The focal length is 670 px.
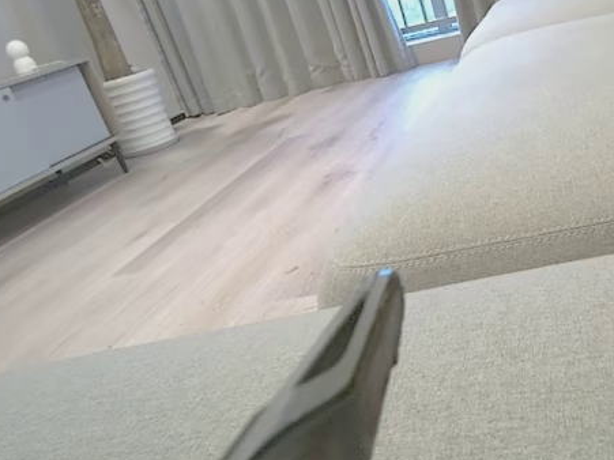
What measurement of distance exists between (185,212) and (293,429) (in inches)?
90.00

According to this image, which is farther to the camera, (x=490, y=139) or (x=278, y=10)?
(x=278, y=10)

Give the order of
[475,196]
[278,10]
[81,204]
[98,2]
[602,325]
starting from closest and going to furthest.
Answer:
[602,325]
[475,196]
[81,204]
[98,2]
[278,10]

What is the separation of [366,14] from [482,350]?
3581mm

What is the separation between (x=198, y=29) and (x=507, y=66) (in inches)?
126.52

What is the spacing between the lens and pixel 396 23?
12.253 ft

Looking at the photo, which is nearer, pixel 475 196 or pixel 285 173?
pixel 475 196

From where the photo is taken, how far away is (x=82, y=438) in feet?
1.343

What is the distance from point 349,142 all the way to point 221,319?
126.2cm

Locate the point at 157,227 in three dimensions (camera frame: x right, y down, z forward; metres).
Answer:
(-0.431, -0.005, 2.293)

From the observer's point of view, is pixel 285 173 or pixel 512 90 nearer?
pixel 512 90

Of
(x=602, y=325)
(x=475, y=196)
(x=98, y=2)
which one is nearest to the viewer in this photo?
(x=602, y=325)

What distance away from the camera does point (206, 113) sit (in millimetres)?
4212

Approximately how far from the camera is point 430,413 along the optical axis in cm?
30.1

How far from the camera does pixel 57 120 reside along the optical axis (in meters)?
2.974

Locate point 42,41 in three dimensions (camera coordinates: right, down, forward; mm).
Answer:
(-1109, -829, 3440)

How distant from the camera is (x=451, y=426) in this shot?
0.939ft

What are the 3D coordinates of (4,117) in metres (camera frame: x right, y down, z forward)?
(-1.003, -0.390, 2.754)

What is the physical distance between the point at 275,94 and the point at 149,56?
653mm

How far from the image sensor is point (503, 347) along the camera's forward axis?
0.331 metres

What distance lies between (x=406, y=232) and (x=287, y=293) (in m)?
0.880

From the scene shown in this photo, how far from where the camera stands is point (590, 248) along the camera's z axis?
53.1 cm

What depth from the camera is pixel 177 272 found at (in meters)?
1.837
